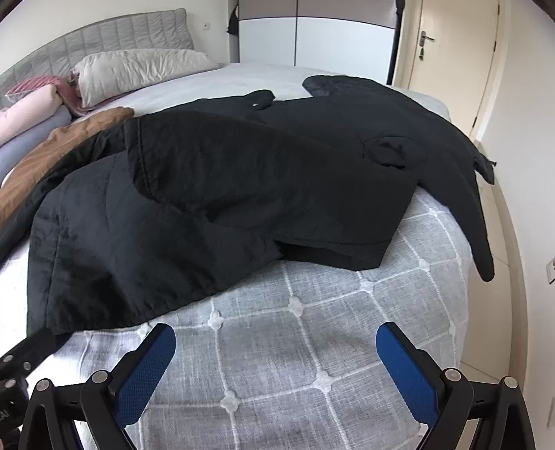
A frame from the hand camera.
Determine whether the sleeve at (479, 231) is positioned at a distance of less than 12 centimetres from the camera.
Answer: no
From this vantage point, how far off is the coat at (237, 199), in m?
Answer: 0.135 metres
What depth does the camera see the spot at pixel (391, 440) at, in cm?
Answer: 10.1 centimetres
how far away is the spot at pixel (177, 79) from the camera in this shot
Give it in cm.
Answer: 113.3 centimetres
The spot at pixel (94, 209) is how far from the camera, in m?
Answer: 0.227 metres
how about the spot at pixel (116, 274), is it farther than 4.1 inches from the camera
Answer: yes
